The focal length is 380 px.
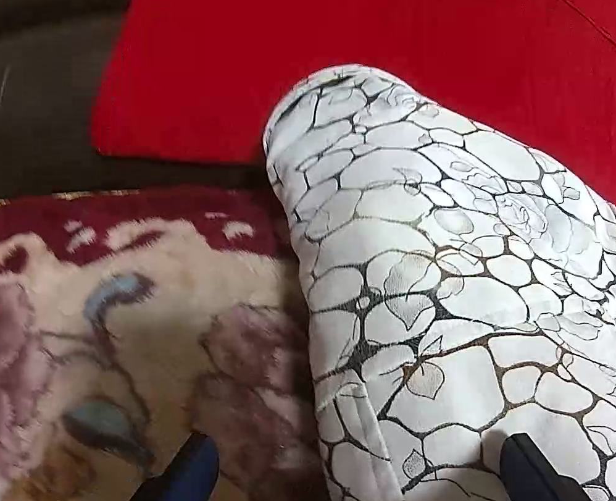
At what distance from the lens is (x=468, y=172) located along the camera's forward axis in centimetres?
19.0

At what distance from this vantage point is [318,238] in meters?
0.19

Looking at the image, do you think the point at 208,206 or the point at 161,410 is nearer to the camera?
the point at 161,410

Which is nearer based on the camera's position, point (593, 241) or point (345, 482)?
point (345, 482)

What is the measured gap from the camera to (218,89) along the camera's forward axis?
1.017ft

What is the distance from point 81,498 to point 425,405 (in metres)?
0.15

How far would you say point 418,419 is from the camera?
0.11 m

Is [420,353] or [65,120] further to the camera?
[65,120]

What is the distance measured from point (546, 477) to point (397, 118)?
19.9 centimetres

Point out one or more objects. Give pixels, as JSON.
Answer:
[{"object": "red cushion", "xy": [389, 20]}, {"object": "flowered sofa cover", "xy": [19, 354]}]

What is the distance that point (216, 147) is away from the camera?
1.052ft

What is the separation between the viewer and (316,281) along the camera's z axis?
0.18 m

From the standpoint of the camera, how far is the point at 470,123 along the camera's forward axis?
21.6cm

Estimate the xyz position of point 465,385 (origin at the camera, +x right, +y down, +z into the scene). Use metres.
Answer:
(0.053, 0.044, 0.114)

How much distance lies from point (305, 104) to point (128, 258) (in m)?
0.16

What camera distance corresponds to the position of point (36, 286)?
19.8cm

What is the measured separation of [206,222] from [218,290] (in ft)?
0.22

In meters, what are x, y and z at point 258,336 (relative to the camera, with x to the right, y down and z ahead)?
(-0.028, 0.046, 0.202)
